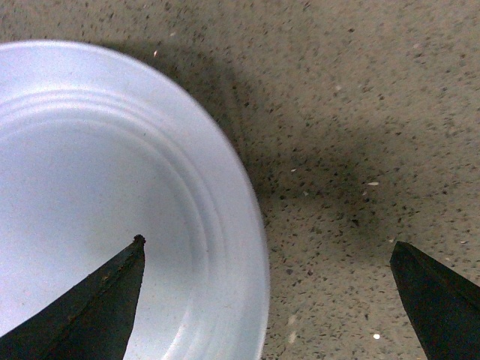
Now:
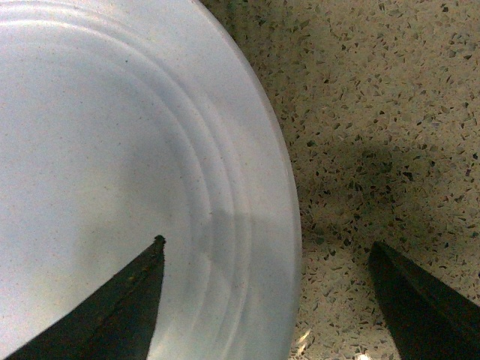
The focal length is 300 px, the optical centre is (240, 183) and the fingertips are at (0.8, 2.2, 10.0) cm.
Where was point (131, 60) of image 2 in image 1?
[148, 133]
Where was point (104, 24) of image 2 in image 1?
[129, 107]
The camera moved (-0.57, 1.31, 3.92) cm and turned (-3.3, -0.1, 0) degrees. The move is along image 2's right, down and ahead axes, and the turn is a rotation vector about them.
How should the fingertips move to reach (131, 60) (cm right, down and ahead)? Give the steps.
Same point in image 1: (148, 133)
Lens distortion: small
Corrected for the turn = (148, 133) rotated by (3.3, 0.1, 0) degrees = (148, 115)
Parallax in y = 115 − 60 = 55 px
Pixels from centre = 115 − 183 = -68 px
Depth = (focal length × move down − pixels from centre × move ahead) / parallax = (300 × 1.31 − (-68) × 3.92) / 55 = (393 − (-266.56)) / 55 = 659.56 / 55 = 12.0 cm
Right of the camera = (x − centre x) × depth / focal length = (131 − 240) × 12.0 / 300 = -4.4 cm
Down from the camera = (y − centre y) × depth / focal length = (60 − 183) × 12.0 / 300 = -4.9 cm
From the fingertips = (right, down, depth) − fingertips = (-4.4, -4.9, 12.0) − (0.8, 2.2, 10.0) = (-5.2, -7.1, 2.0) cm
Between the fingers? no
